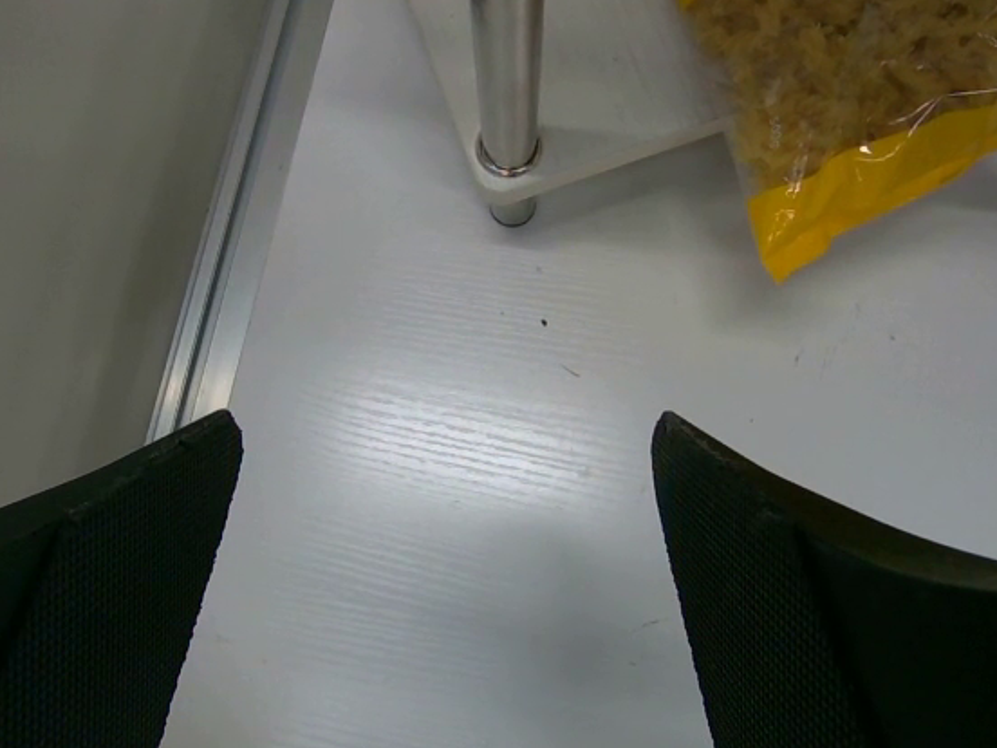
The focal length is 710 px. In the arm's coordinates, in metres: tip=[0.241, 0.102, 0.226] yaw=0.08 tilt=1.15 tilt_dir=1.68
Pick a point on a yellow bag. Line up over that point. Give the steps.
Yellow bag: at (873, 29)
Going straight down, the gripper lands at: (486, 489)
Error right in the image ≈ 0.161 m
Error up in the image ≈ 0.176 m
Image right, in the arm's axes = (cos(yaw), sin(yaw)) = (cos(0.08), sin(0.08)) = (0.997, 0.080)
Image up, in the arm's axes = (-sin(yaw), cos(yaw)) = (-0.080, 0.997)
Move = error right × image right + error up × image up = 0.161 × (0.997, 0.080) + 0.176 × (-0.080, 0.997) = (0.146, 0.188) m
Target = tip + move = (0.241, 0.102) + (0.146, 0.188) = (0.387, 0.290) m
Length of the move = √(0.146² + 0.188²) = 0.238 m
Lined up before moving (within 0.02 m)? 0.238 ≥ 0.02, so no
